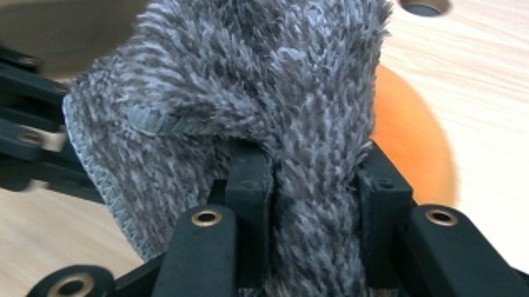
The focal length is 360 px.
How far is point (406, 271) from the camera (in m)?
0.071
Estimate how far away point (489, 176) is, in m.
0.232
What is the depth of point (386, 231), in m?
0.076
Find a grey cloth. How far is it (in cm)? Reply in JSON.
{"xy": [286, 62], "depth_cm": 8.6}
